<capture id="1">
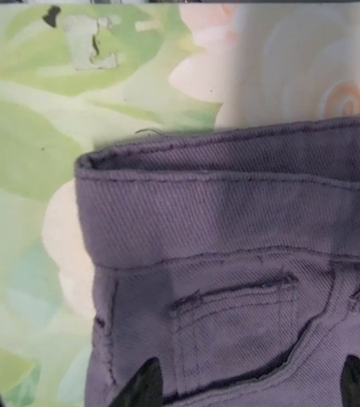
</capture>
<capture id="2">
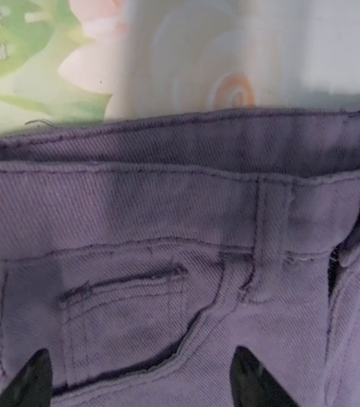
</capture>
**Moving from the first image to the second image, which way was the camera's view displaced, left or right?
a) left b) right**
b

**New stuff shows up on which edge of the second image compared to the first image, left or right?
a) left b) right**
b

